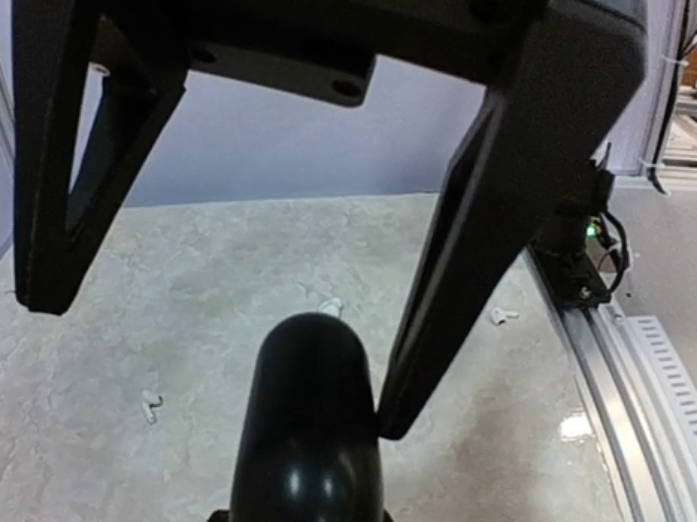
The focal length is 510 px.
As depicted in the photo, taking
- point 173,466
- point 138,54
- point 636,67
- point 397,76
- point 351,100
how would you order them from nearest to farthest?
1. point 636,67
2. point 138,54
3. point 351,100
4. point 173,466
5. point 397,76

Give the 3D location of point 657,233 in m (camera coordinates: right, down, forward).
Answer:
(0.427, -0.039, 0.614)

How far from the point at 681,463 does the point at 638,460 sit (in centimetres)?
4.3

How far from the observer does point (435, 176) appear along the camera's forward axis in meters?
0.760

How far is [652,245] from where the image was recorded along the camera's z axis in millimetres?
592

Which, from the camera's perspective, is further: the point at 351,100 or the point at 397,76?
the point at 397,76

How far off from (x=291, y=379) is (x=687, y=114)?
4.373 feet

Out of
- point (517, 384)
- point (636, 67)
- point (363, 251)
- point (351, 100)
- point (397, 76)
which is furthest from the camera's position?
point (397, 76)

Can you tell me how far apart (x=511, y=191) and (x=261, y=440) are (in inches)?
2.14

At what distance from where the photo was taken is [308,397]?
0.272 feet

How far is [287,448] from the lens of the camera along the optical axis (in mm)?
73

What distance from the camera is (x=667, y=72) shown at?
63.1cm

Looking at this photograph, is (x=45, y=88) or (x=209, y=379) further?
(x=209, y=379)

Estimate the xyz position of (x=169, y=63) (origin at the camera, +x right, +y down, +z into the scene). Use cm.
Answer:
(-4.4, -5.0, 11.5)

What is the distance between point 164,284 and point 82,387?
0.533 ft

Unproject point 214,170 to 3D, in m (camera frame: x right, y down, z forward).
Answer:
(-0.200, -0.136, 0.734)

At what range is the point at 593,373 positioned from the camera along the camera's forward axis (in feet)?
1.427

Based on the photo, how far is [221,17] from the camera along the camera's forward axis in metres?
0.112

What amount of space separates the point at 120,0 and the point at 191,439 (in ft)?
1.231

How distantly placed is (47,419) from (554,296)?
521 millimetres

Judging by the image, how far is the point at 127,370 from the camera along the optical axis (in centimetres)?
45.0

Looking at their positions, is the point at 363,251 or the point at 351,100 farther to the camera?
the point at 363,251

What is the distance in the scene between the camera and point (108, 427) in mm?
396
